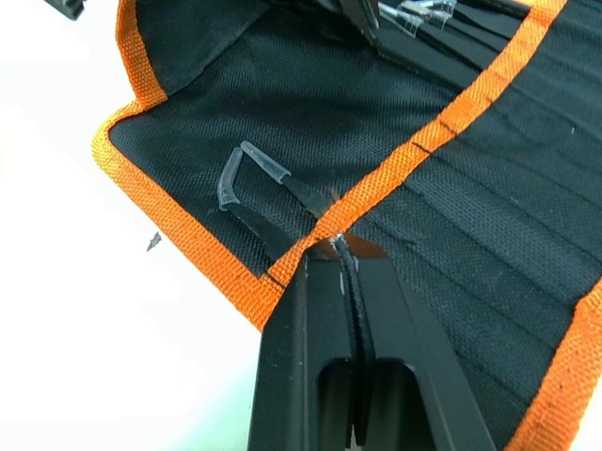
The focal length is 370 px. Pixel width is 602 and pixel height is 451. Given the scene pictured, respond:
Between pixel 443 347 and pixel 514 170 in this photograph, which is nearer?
pixel 443 347

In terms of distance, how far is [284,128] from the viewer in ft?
0.431

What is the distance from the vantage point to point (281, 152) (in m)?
0.125

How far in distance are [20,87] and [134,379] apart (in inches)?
4.87

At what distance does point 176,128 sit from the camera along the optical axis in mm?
131

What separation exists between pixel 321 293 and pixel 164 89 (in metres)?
0.108

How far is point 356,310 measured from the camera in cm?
6.5

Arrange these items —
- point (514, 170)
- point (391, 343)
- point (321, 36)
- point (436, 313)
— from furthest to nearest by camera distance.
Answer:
1. point (321, 36)
2. point (514, 170)
3. point (436, 313)
4. point (391, 343)

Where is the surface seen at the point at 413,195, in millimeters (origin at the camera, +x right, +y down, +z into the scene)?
(34, -8, 112)

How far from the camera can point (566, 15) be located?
0.151 m

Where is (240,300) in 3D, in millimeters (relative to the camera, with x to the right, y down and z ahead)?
(-17, 21, 100)

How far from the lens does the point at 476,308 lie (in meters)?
0.092

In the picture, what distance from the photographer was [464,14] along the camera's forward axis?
0.504ft

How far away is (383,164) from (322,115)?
3.2cm

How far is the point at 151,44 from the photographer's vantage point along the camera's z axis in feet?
0.439

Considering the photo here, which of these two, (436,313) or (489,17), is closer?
(436,313)

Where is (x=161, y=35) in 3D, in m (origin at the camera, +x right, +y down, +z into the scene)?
(-0.052, -0.070, 0.136)

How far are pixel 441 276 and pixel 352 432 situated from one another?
50 millimetres

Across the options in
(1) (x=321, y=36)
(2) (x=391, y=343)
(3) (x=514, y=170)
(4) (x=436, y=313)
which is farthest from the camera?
(1) (x=321, y=36)

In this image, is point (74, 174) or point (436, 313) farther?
point (74, 174)

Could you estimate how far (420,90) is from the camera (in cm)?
13.5

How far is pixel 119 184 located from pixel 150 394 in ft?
0.218

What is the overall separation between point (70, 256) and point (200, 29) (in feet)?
0.314
